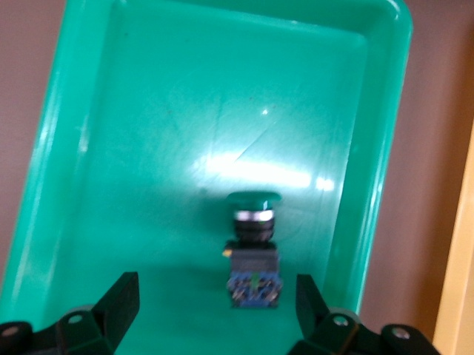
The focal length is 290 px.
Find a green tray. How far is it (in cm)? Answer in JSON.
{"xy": [185, 103], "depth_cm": 22.8}
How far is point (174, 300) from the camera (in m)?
0.223
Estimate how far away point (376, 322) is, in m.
0.216
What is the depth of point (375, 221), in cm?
19.9
